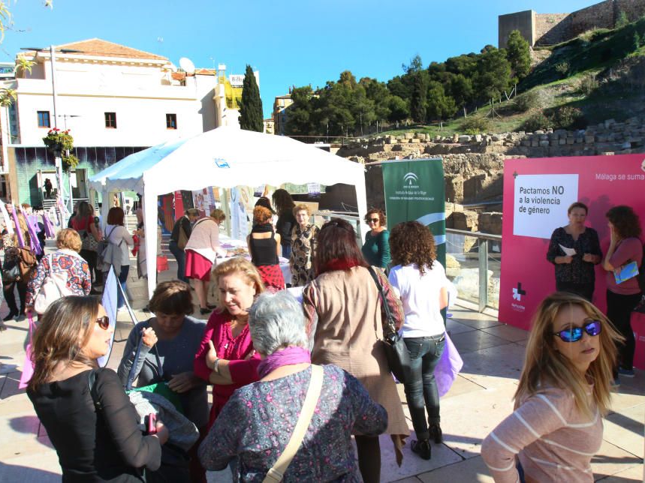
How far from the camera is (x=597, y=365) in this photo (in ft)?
6.82

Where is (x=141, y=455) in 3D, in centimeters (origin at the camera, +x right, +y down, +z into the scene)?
(-72, 85, 211)

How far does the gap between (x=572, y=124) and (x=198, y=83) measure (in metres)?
33.3

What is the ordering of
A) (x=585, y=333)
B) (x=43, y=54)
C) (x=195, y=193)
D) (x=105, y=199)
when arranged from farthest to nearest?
1. (x=43, y=54)
2. (x=195, y=193)
3. (x=105, y=199)
4. (x=585, y=333)

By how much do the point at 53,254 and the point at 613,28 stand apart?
78021 mm

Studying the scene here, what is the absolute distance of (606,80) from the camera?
4887cm

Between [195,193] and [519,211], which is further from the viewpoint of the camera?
[195,193]

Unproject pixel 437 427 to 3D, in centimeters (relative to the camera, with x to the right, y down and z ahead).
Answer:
(88, 142, 398)

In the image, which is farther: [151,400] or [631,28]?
[631,28]

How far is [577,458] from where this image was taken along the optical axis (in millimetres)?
1931

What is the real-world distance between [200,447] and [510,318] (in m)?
5.89

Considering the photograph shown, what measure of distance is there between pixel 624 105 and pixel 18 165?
164 ft

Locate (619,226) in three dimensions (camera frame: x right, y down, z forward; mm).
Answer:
(2856, -141, 4984)

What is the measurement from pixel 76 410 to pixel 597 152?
40620mm

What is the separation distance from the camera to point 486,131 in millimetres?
45712

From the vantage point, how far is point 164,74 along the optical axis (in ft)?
170

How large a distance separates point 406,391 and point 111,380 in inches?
85.9

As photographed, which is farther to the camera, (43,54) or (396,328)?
(43,54)

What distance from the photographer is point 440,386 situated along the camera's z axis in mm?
4165

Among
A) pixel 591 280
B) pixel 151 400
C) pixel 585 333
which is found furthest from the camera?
pixel 591 280

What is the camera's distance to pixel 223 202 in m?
13.6

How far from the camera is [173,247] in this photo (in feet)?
32.9

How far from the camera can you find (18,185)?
1608 inches
